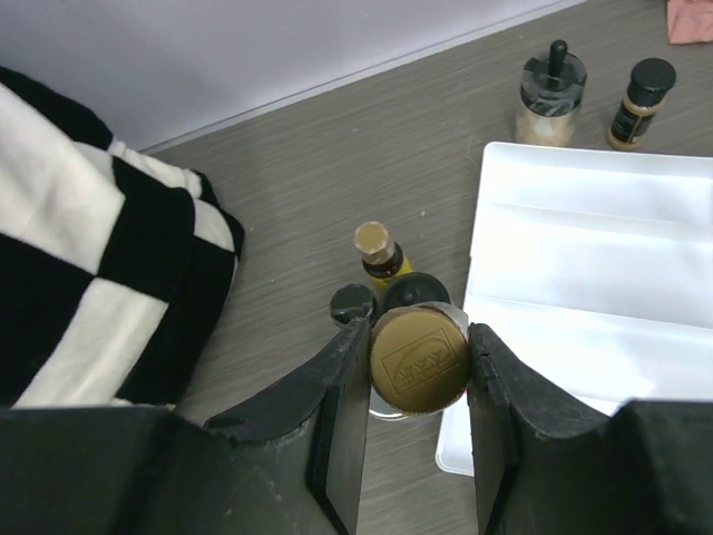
The real-world width of the smooth black cap seen at (653, 71) is close to 4.6 cm.
The white tray seen at (614, 272) appears at a camera distance of 49.7 cm.
